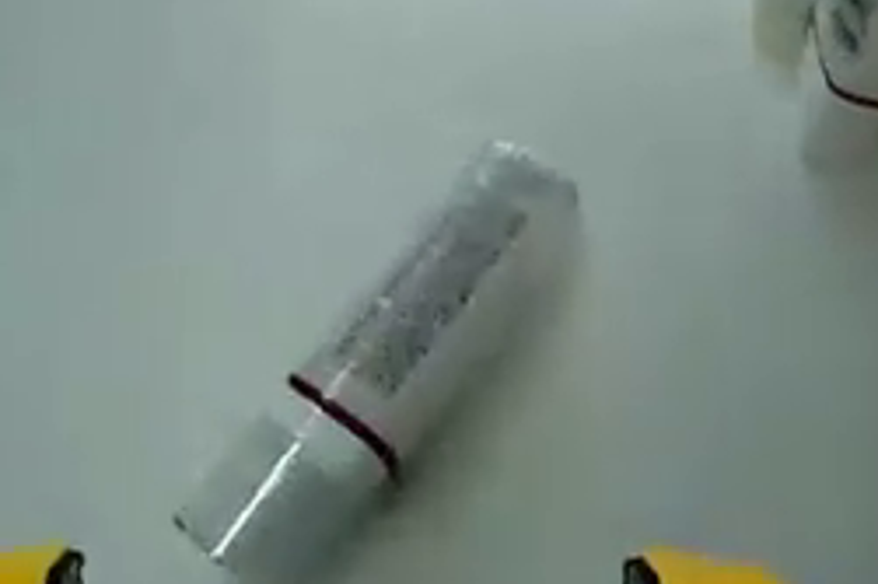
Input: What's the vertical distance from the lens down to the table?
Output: Approx. 173 millimeters
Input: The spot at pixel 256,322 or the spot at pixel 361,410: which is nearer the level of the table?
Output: The spot at pixel 256,322
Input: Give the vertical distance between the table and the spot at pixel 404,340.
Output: Approx. 28 millimeters
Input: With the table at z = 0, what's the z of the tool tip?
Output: Approx. 43 millimeters
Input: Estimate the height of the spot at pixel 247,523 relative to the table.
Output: Approx. 21 millimeters
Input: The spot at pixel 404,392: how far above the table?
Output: Approx. 25 millimeters
